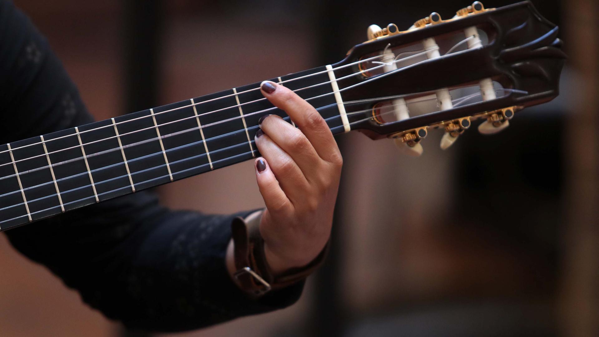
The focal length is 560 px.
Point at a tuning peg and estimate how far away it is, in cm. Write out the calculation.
Pixel: (496, 121)
Edge pixels: (479, 132), (513, 109)
Size in pixels = sqrt((513 - 479)^2 + (132 - 109)^2) = 41 px
Actual size: about 2.8 cm
Depth = focal length * actual size / size in pixels = 560 * 2.8 / 41 = 38.2 cm
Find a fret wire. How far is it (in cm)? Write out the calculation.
Pixel: (20, 183)
Edge pixels: (8, 143), (30, 221)
Size in pixels = sqrt((30 - 8)^2 + (221 - 143)^2) = 81 px
Actual size: about 5.6 cm
Depth = focal length * actual size / size in pixels = 560 * 5.6 / 81 = 38.7 cm
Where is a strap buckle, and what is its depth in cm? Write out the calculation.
Pixel: (255, 277)
Edge pixels: (239, 269), (269, 290)
Size in pixels = sqrt((269 - 239)^2 + (290 - 269)^2) = 37 px
Actual size: about 2.8 cm
Depth = focal length * actual size / size in pixels = 560 * 2.8 / 37 = 42.4 cm
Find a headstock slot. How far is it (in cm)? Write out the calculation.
Pixel: (430, 102)
Edge pixels: (363, 115), (522, 93)
Size in pixels = sqrt((522 - 363)^2 + (115 - 93)^2) = 161 px
Actual size: about 11.3 cm
Depth = focal length * actual size / size in pixels = 560 * 11.3 / 161 = 39.3 cm
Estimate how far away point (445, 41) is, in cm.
39.5
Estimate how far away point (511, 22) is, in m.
0.381
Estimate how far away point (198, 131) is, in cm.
38.4
